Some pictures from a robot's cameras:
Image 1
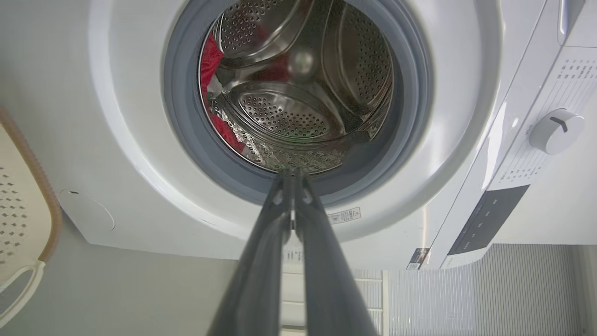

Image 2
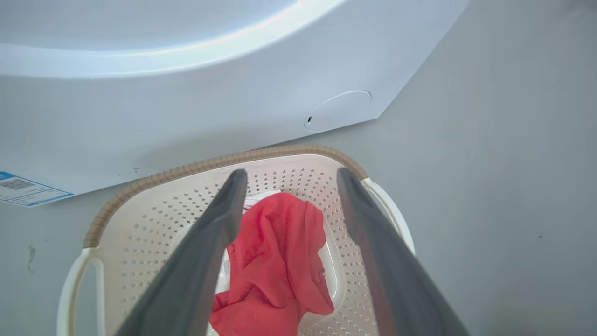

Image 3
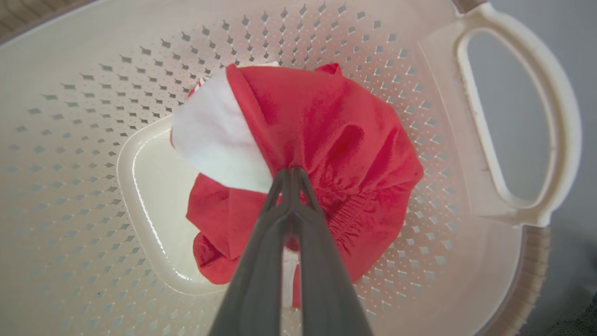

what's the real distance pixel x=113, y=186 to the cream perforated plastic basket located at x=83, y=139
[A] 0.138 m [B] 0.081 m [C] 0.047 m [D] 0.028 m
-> [C] 0.047 m
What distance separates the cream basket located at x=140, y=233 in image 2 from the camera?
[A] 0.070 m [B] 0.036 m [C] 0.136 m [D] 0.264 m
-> [D] 0.264 m
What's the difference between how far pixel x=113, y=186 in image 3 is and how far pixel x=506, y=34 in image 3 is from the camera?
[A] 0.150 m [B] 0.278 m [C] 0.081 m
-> [C] 0.081 m
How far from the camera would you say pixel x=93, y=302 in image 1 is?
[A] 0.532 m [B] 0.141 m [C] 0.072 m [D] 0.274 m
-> [A] 0.532 m
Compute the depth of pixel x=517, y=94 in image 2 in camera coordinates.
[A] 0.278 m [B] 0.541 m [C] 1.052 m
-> [B] 0.541 m
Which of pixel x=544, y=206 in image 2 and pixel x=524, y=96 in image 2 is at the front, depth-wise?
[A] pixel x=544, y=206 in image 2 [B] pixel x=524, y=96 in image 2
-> [A] pixel x=544, y=206 in image 2
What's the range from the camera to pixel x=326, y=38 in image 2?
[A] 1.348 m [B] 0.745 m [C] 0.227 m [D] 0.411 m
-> [C] 0.227 m
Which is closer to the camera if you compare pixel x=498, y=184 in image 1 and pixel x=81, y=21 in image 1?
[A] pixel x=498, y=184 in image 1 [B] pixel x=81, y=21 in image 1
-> [B] pixel x=81, y=21 in image 1
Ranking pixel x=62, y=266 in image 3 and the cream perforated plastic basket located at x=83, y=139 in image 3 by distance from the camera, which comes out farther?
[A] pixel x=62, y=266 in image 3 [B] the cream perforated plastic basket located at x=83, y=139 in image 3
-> [B] the cream perforated plastic basket located at x=83, y=139 in image 3
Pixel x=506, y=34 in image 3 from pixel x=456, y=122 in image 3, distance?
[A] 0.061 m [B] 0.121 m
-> [A] 0.061 m
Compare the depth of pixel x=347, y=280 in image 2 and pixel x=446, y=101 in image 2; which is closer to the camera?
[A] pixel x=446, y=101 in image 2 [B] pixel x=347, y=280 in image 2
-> [B] pixel x=347, y=280 in image 2
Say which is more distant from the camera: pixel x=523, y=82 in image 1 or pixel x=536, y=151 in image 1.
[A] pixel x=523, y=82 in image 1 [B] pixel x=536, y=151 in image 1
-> [B] pixel x=536, y=151 in image 1
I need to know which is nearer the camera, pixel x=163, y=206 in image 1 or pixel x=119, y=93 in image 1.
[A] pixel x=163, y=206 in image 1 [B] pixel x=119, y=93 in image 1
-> [B] pixel x=119, y=93 in image 1
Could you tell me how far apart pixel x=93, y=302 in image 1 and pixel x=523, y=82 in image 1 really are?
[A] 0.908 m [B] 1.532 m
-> [A] 0.908 m
